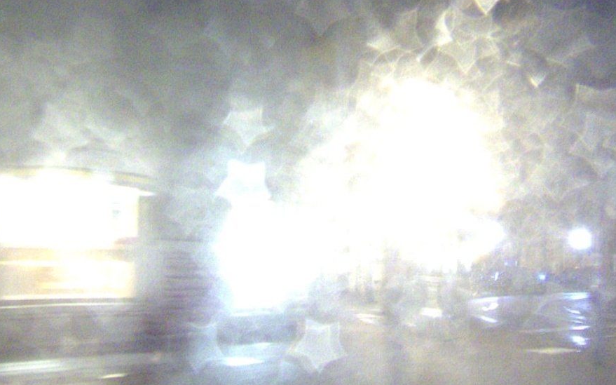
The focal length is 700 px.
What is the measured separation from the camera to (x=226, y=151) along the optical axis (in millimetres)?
12070

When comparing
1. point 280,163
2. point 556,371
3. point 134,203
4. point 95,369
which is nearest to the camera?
point 95,369

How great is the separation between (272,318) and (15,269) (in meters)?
4.75

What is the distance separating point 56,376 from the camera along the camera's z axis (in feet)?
25.2

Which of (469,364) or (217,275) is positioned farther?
(217,275)

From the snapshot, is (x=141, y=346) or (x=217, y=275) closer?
(x=141, y=346)

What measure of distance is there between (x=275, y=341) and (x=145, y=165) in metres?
3.55

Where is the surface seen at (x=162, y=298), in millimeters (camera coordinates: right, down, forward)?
(-2357, 1635, 10989)

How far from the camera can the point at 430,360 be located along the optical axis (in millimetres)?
10181

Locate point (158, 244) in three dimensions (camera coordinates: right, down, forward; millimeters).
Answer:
(-2407, 796, 11021)

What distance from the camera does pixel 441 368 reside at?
9668 mm

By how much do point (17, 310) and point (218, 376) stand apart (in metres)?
3.31

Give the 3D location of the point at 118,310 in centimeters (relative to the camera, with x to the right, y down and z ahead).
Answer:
(-293, 174, 1041)

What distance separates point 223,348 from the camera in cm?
1033

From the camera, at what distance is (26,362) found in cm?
830

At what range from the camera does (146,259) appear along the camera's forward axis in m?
10.9

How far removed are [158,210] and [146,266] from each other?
0.89m

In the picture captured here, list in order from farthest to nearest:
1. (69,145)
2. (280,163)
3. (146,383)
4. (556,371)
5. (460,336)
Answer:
1. (460,336)
2. (280,163)
3. (556,371)
4. (69,145)
5. (146,383)

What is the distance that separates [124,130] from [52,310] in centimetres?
274

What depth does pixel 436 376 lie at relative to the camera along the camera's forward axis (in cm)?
885

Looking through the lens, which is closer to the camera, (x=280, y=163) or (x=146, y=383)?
(x=146, y=383)

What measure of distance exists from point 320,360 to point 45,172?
14.8 feet

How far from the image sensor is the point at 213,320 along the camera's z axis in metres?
11.6
